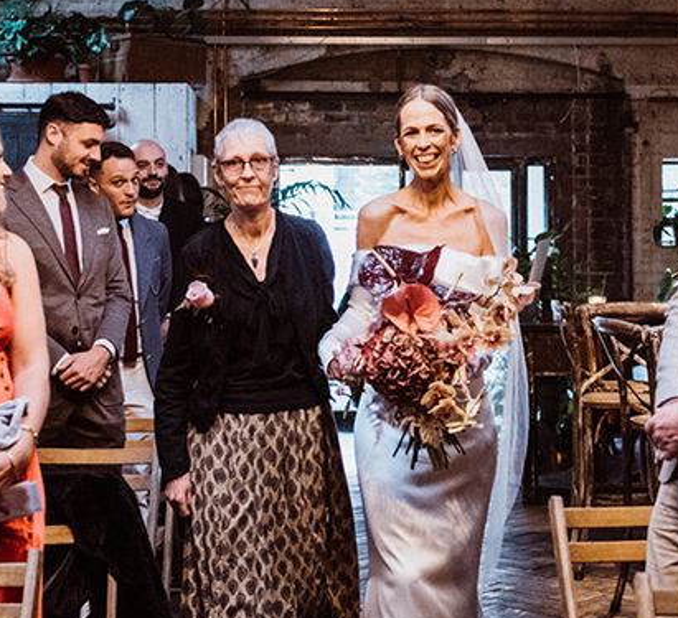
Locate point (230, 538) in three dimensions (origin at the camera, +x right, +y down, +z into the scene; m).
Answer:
(-0.31, 0.65, 4.15)

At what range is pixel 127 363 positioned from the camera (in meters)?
6.28

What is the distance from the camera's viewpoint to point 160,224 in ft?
21.6

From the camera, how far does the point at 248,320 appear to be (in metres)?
4.20

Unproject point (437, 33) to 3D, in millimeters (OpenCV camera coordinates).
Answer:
(880, -2458, 12660)

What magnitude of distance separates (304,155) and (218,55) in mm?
1177

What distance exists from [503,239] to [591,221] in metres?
8.85

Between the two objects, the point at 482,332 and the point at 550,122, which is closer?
the point at 482,332

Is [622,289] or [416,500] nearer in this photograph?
[416,500]

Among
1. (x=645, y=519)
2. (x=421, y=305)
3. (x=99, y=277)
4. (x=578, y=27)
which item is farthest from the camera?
(x=578, y=27)

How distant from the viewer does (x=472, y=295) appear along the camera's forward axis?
4.11 metres

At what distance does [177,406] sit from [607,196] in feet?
30.8

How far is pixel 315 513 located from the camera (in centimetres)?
428

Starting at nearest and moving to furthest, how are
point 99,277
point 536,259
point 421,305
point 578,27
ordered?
1. point 421,305
2. point 99,277
3. point 536,259
4. point 578,27

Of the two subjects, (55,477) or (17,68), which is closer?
(55,477)

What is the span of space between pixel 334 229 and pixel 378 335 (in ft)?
31.5

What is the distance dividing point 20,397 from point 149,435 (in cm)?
208

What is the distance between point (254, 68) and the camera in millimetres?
12807

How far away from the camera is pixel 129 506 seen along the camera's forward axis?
394 cm

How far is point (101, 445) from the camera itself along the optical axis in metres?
4.84

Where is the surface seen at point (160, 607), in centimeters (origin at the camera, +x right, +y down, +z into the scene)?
(-47, 80, 390)

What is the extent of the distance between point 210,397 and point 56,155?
1.40 m

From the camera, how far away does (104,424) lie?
486 cm
